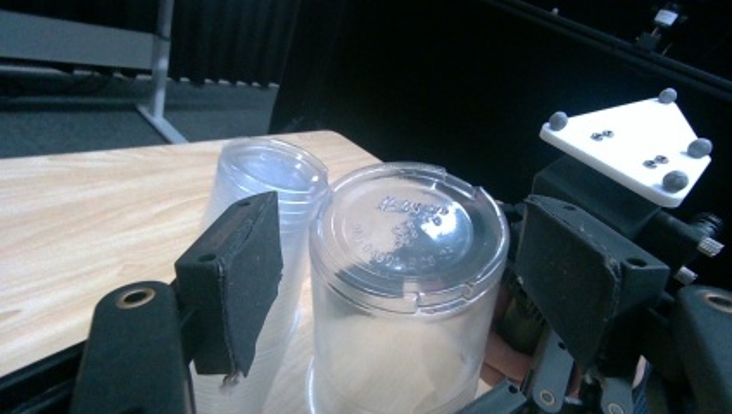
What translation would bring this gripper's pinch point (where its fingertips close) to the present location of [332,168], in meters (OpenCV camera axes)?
(-0.065, -0.072, 0.506)

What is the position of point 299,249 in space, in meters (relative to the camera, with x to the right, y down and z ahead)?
(-0.032, 0.020, 0.179)

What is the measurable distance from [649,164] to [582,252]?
0.082 m

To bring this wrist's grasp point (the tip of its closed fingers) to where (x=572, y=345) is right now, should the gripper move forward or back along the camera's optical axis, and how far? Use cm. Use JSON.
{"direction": "back", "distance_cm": 3.6}

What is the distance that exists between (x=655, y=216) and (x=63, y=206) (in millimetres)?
441

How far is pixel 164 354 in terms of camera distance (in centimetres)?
5.5

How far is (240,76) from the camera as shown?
8.034 feet

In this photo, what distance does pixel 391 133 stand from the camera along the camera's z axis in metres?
1.320

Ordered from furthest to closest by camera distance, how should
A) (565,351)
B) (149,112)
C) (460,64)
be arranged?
(149,112) → (460,64) → (565,351)

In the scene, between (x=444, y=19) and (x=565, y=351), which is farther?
(x=444, y=19)

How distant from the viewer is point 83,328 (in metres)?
0.260

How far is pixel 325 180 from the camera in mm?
176

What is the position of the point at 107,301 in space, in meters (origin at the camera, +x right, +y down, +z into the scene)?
(-0.046, 0.017, 0.066)

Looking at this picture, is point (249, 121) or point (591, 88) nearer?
point (591, 88)

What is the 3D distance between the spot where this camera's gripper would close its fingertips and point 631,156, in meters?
0.093

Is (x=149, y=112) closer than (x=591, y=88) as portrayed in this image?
No

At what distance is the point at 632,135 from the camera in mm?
146

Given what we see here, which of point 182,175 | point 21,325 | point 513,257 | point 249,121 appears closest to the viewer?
point 513,257

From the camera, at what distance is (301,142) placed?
662mm

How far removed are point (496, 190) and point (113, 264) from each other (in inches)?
39.05

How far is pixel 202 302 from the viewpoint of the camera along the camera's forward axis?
7.0 centimetres

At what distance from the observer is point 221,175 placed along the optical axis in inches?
6.30

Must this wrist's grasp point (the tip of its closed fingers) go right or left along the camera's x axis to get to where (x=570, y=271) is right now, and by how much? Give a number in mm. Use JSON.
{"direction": "right", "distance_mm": 33}

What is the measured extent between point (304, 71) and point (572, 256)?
1.629m

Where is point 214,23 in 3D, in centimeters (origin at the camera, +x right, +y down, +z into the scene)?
(-85.2, -103.9, 209.9)

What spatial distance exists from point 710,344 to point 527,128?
1.068m

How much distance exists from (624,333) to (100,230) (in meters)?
0.395
